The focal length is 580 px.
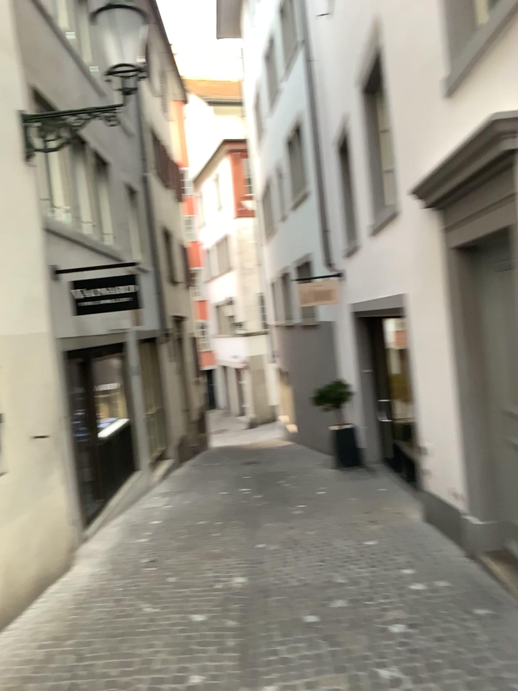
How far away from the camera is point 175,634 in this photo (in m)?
3.65

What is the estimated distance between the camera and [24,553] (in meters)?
4.24

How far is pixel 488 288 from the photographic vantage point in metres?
4.16

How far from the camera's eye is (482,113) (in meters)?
3.34

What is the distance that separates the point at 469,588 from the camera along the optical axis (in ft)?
12.8

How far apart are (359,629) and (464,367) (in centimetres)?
202

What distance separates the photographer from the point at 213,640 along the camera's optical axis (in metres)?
3.55

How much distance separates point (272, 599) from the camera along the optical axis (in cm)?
408

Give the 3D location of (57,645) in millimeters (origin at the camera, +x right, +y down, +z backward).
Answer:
(-1261, 1870, -3586)

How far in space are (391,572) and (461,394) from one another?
4.72 feet

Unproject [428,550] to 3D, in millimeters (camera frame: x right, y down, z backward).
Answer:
(1381, 1693, -4727)

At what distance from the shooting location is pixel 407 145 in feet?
15.7

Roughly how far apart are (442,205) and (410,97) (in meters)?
0.99

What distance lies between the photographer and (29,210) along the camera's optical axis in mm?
4867

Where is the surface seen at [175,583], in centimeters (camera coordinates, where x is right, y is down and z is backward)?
(-66, 188, -453)
